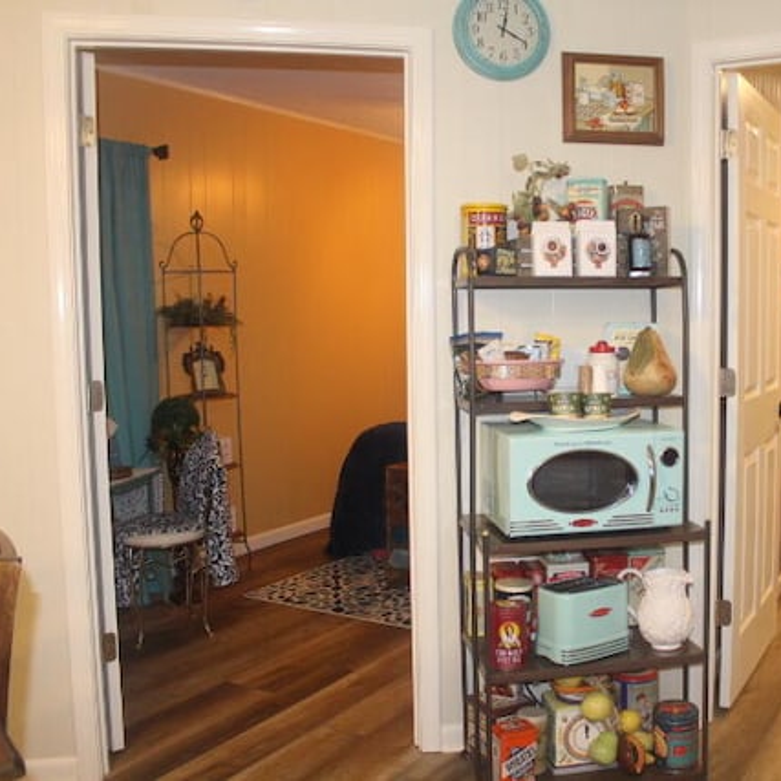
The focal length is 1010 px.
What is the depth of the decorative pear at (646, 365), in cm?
271.7
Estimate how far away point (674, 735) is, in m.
2.74
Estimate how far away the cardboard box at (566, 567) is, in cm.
275.8
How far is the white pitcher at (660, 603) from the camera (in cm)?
266.4
